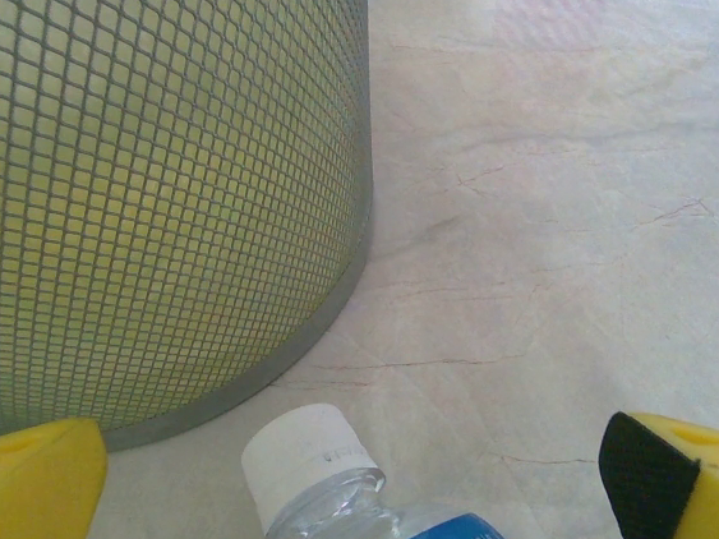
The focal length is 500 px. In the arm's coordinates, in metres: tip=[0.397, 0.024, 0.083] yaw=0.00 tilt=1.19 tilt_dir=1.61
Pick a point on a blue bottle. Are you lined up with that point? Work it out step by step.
Blue bottle: at (307, 456)
Spot straight below the gripper: (368, 497)
Offset right in the image ≈ -0.014 m
Offset up in the image ≈ 0.009 m
Image right, in the arm's axes = (cos(yaw), sin(yaw)) = (cos(0.00), sin(0.00)) = (1.000, 0.000)
Image up, in the arm's axes = (-sin(yaw), cos(yaw)) = (0.000, 1.000)
Move = offset right × image right + offset up × image up = -0.014 × (1.000, 0.000) + 0.009 × (0.000, 1.000) = (-0.014, 0.009) m
Goal = tip + move = (0.397, 0.024) + (-0.014, 0.009) = (0.383, 0.033) m
Length of the move = √((-0.014)² + 0.009²) = 0.017 m
Lined up (within 0.02 m)? 0.017 < 0.02, so yes
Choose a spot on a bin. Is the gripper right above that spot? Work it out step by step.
Bin: at (147, 175)
Spot straight below the gripper: (368, 497)
Offset right in the image ≈ -0.038 m
Offset up in the image ≈ 0.045 m
Image right, in the arm's axes = (cos(yaw), sin(yaw)) = (cos(0.00), sin(0.00)) = (1.000, 0.000)
Image up, in the arm's axes = (-sin(yaw), cos(yaw)) = (0.000, 1.000)
Move = offset right × image right + offset up × image up = -0.038 × (1.000, 0.000) + 0.045 × (0.000, 1.000) = (-0.038, 0.045) m
Goal = tip + move = (0.397, 0.024) + (-0.038, 0.045) = (0.359, 0.069) m
Length of the move = √((-0.038)² + 0.045²) = 0.059 m
Lined up (within 0.02 m)? 0.059 ≥ 0.02, so no
